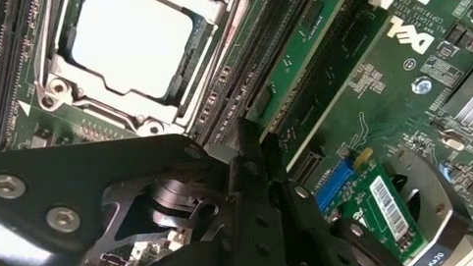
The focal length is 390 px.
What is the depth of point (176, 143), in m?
0.118
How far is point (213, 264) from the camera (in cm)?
8.5
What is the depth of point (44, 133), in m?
0.190
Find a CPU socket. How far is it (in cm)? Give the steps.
Pixel: (143, 12)
Edges: (42, 17), (230, 44)
Size in pixels = sqrt((230 - 42)**2 + (44 - 17)**2) = 190 px
True size ~ 7.9 cm
Depth = focal length * true size / size in pixels = 390 * 7.9 / 190 = 16.2 cm
